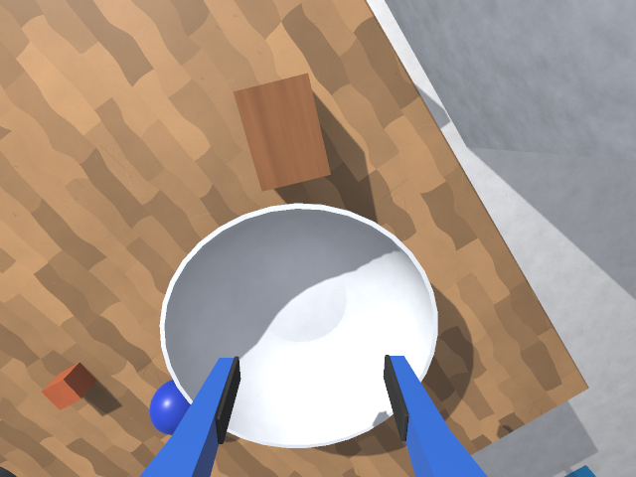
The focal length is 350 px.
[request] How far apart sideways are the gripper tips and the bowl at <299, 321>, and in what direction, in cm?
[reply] left by 1.1 cm
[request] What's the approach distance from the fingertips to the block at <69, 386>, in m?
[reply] 0.107 m
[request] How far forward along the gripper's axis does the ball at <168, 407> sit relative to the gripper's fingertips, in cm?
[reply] 9.4 cm
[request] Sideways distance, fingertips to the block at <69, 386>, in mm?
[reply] left by 195 mm
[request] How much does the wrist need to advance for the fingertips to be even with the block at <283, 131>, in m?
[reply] 0.100 m
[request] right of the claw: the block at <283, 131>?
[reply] no
